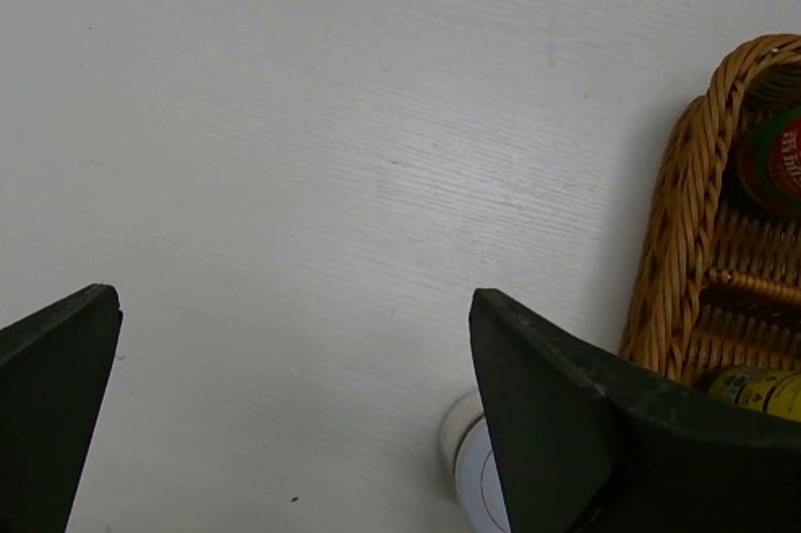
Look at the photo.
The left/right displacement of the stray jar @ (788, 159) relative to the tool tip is 219 millimetres to the right.
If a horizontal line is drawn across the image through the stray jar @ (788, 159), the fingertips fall below it.
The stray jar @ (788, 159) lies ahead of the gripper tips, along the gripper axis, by 125 millimetres.
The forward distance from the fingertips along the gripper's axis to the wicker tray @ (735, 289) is 82 millimetres.
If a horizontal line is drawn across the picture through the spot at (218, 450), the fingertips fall above it.
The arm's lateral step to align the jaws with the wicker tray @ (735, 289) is 198 millimetres to the right.
